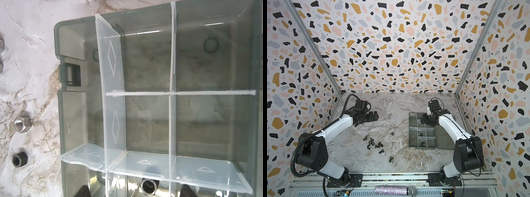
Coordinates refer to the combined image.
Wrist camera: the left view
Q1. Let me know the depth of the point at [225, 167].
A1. approximately 6.3 inches

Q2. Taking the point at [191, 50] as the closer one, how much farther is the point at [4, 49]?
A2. approximately 3.8 inches

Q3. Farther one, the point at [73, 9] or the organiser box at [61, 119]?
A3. the point at [73, 9]

